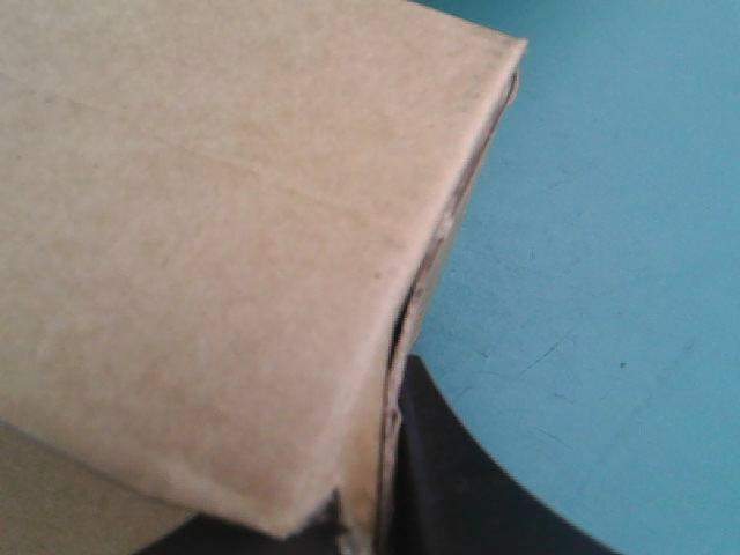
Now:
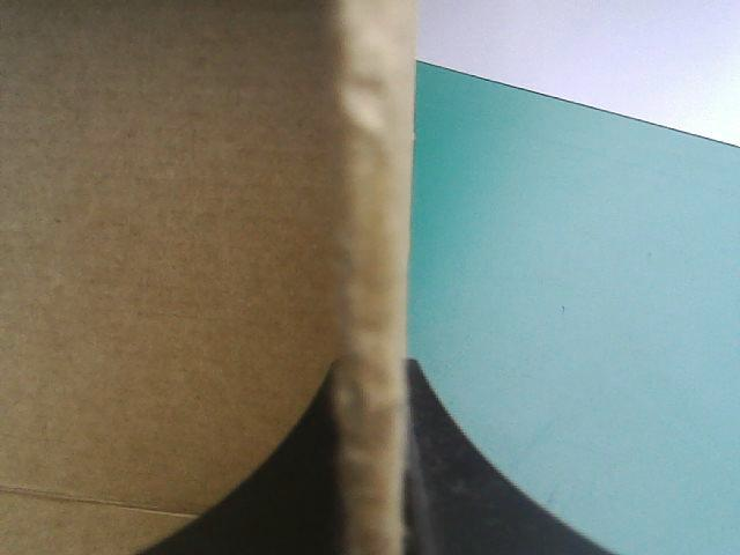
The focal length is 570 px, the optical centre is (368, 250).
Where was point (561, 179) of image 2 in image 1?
out of view
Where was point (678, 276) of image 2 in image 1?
out of view
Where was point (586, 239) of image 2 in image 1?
out of view
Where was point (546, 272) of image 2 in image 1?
[737, 45]
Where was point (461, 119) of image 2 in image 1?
out of view
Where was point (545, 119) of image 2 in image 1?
out of view
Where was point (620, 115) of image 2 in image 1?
out of view
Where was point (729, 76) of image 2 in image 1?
out of view
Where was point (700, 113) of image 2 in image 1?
out of view
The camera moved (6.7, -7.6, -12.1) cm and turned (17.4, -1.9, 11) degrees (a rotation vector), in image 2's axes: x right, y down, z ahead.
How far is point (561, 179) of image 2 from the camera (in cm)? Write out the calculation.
In image 1: out of view, so can't triangulate
Estimated depth ≈ 53.9 cm
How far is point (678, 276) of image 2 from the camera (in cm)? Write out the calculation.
In image 1: out of view, so can't triangulate
Estimated depth ≈ 47.5 cm
